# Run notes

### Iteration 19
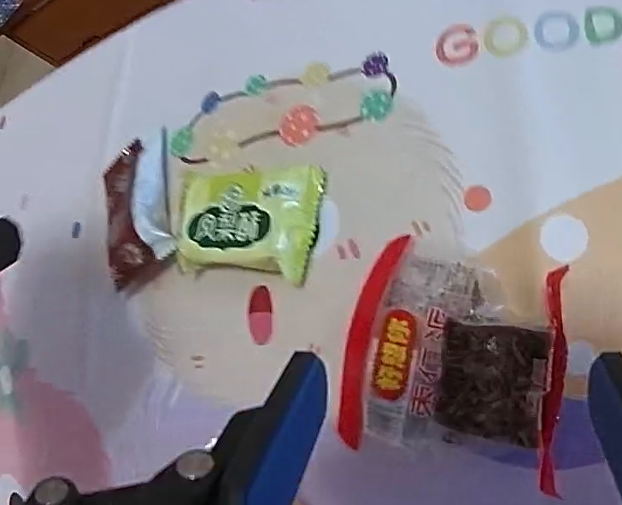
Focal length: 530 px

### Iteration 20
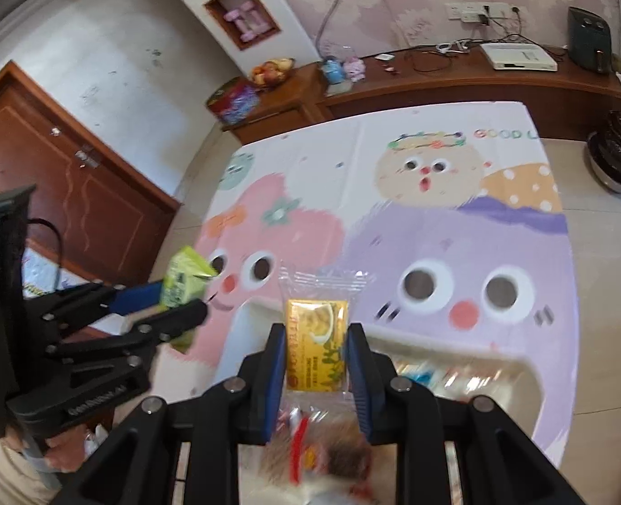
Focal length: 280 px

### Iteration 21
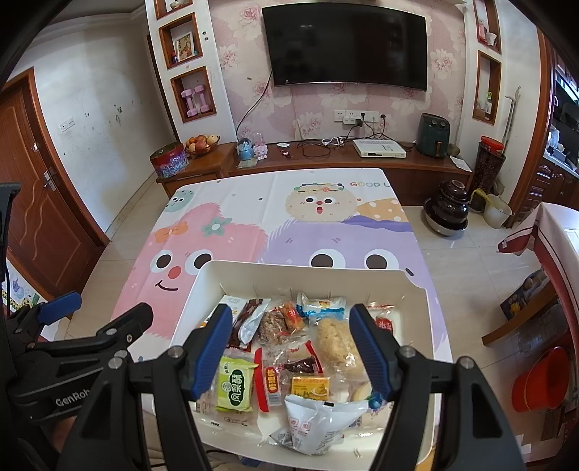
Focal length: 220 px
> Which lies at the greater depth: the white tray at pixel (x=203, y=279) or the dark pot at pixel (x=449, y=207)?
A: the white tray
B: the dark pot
B
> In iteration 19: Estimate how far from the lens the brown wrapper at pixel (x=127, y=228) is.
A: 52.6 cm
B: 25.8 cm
B
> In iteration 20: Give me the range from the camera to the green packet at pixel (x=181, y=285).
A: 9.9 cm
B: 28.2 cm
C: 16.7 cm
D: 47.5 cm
C
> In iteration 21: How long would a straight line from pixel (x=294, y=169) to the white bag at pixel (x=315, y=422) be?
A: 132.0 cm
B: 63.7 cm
A
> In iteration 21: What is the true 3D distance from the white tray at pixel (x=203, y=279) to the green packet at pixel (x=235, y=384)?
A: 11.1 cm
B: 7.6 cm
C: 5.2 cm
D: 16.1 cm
D
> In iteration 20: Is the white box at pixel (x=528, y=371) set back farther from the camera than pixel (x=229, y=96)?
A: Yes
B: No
B
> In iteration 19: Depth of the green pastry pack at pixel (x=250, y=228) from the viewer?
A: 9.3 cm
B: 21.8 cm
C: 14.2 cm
B
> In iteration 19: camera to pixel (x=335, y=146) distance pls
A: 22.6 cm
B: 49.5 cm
A
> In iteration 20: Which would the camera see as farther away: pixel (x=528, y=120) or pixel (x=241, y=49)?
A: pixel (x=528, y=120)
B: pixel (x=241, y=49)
B
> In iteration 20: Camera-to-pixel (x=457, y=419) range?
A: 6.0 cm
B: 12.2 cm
A
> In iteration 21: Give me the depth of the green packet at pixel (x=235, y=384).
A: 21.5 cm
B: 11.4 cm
A
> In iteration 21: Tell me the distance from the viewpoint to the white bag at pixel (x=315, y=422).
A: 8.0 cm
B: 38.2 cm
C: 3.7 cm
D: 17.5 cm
D
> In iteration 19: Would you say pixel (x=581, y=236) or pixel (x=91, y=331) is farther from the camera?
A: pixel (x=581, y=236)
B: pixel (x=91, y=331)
B
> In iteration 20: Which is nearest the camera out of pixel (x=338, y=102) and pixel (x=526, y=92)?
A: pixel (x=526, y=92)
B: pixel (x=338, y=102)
A
